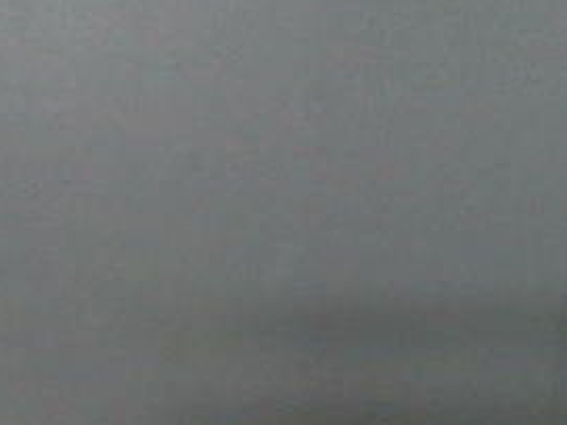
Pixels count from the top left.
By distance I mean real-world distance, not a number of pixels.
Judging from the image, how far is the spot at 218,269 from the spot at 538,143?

About 226 mm.

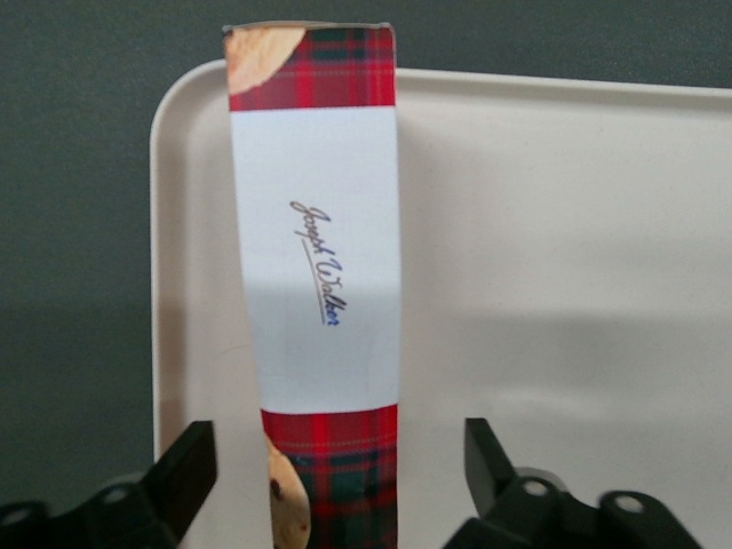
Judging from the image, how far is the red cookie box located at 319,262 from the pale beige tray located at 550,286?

About 123 mm.

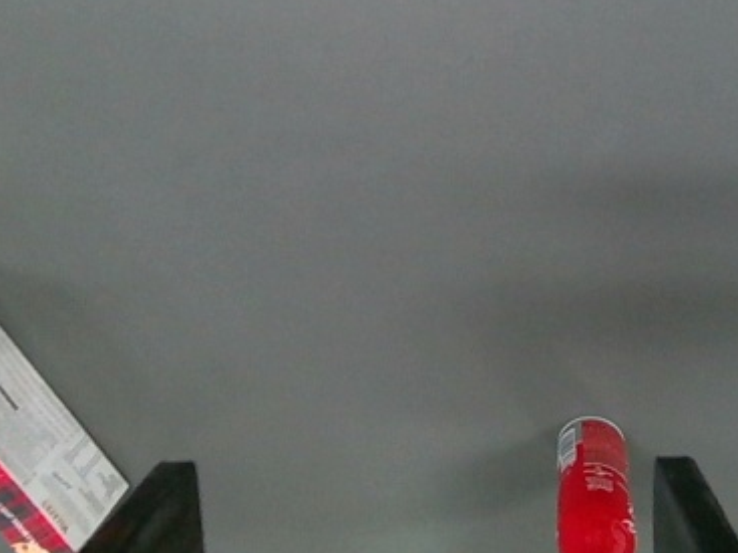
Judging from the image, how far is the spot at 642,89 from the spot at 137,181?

About 367 mm.

